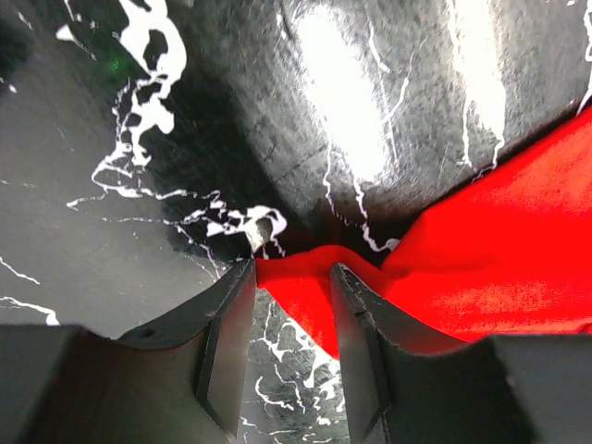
[request] How much further along its pointing direction must the tool tip go to reach the level of the red cloth located at (x=494, y=259)? Report lengths in mm. Digits only.
[reply] 5
[request] Find the left/right offset of the red cloth located at (x=494, y=259) relative to the tips of the gripper. Report lengths in mm. Digits only. Count right as positive.
[reply] 85
